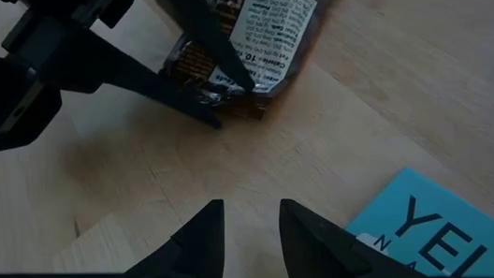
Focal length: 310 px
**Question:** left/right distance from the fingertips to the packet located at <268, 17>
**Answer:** 1.4 cm to the right

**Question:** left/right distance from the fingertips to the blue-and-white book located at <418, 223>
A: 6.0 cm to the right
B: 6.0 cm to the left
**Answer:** A

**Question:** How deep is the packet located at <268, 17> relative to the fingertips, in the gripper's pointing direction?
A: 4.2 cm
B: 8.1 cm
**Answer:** B

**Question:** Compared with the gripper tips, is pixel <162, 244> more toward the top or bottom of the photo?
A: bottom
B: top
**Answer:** A

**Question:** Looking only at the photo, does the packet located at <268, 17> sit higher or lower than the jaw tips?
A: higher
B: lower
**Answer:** A

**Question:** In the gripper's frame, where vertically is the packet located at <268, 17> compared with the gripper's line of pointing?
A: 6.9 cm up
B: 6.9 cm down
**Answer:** A

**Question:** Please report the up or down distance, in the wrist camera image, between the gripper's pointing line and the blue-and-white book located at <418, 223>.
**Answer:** 0.4 cm down

